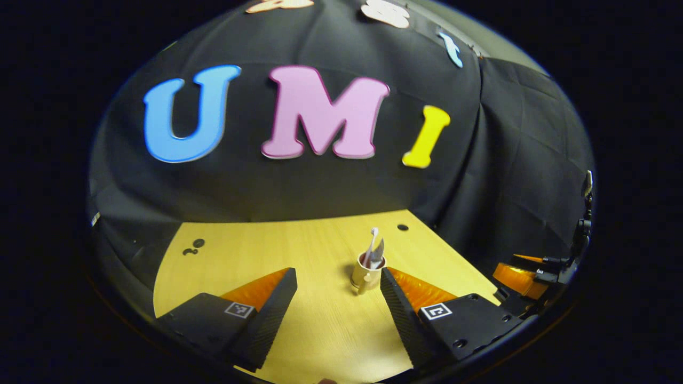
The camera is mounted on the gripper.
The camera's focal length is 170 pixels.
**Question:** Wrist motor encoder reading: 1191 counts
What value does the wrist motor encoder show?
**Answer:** The wrist motor encoder shows 1191 counts.

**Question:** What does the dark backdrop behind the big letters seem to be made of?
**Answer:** Black fabric

**Question:** How far from the camera would you say the tan cup @ <366, 272> is? Use a full sentence.
**Answer:** The tan cup @ <366, 272> appears at a camera distance of 37.6 cm.

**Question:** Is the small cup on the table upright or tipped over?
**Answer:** The cup is standing upright.

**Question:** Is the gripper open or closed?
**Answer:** It is open.

**Question:** What's the depth to the wooden table @ <255, 255>? Use a full sentence.
**Answer:** In camera coordinates, the wooden table @ <255, 255> has a depth of 50.2 cm.

